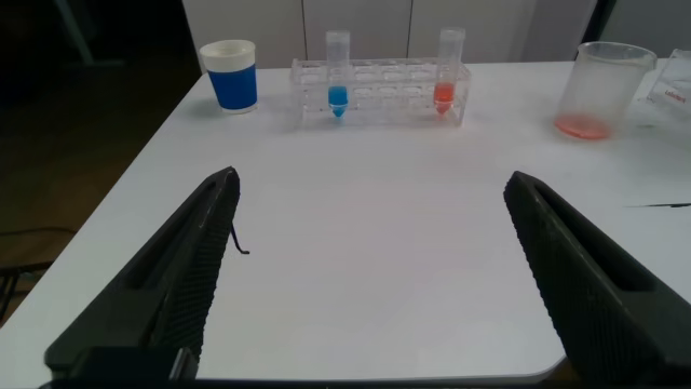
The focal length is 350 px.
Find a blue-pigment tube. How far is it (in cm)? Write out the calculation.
Location: (337, 37)
Opposite edges: (337, 30), (337, 116)
Apparent span = 116 − 30 = 86 px
True span ≈ 11.0 cm
Distance = focal length × true span / apparent span = 350 × 11.0 / 86 = 44.8 cm
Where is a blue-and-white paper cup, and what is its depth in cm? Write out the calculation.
Location: (227, 54)
Opposite edges: (226, 40), (230, 112)
Apparent span = √((230 − 226)² + (112 − 40)²) = 72 px
True span ≈ 10.8 cm
Distance = focal length × true span / apparent span = 350 × 10.8 / 72 = 52.5 cm
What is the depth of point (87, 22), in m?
2.95
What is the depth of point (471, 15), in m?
1.15
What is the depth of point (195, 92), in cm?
59.8
